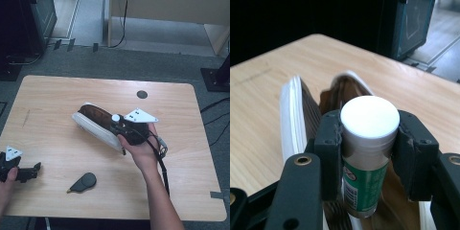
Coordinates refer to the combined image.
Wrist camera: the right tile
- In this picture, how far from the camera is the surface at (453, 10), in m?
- 2.754 metres
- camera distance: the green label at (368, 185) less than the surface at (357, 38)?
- yes
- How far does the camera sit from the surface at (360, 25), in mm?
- 1370 millimetres
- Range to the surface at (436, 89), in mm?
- 380 millimetres
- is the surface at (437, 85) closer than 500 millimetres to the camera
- yes
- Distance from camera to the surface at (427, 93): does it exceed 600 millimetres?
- no
